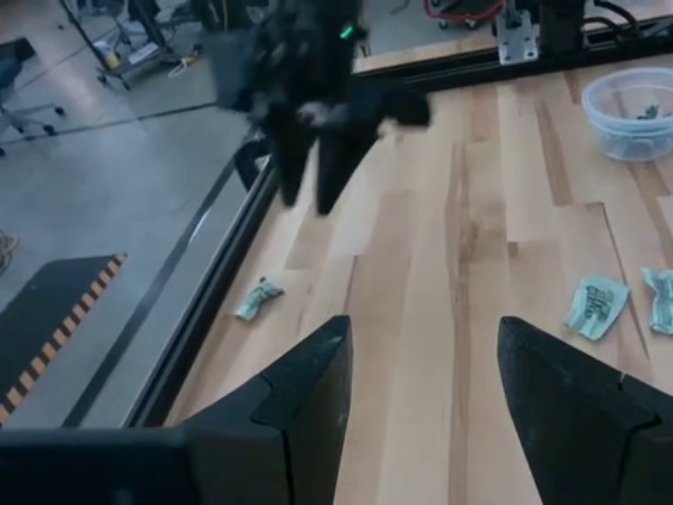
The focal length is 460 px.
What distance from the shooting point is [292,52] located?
0.296m

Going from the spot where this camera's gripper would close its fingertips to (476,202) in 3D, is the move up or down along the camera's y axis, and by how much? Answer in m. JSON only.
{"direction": "up", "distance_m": 0.070}

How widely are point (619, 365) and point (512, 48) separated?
1.556 feet

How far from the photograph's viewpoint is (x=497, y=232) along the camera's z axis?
1.335 ft

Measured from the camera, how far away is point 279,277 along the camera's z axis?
18.02 inches

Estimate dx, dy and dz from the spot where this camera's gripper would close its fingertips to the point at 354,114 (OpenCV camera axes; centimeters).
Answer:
(-0.9, -11.3, 20.1)

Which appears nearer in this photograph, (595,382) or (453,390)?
(595,382)

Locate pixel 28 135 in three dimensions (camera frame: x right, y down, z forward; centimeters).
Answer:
(-256.6, -98.2, 409.4)

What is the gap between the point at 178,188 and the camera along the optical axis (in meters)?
2.717

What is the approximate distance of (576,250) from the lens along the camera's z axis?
0.362m

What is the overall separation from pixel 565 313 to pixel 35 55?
5620 mm

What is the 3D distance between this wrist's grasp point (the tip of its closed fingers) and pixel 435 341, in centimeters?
24.9

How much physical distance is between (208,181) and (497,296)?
8.230 feet

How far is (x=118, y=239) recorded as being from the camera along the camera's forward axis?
250.3cm

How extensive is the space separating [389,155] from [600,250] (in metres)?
0.280

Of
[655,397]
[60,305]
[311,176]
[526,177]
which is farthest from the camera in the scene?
[60,305]

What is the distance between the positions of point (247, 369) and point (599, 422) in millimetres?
352

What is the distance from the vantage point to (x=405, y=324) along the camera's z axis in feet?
1.201

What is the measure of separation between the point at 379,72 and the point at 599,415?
704mm

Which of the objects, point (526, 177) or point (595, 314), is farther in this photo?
point (526, 177)

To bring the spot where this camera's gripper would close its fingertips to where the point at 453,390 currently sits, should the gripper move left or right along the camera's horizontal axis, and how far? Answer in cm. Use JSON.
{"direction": "right", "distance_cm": 6.1}

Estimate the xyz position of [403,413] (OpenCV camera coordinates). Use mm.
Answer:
(47, 112, 313)

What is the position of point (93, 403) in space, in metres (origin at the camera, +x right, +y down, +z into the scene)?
(-0.875, 0.548, 1.734)

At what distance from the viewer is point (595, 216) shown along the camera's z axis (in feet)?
1.247

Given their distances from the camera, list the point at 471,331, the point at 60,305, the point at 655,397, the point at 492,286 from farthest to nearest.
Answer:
the point at 60,305
the point at 492,286
the point at 471,331
the point at 655,397

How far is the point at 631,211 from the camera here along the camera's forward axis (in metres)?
0.372

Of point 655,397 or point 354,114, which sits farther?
point 354,114
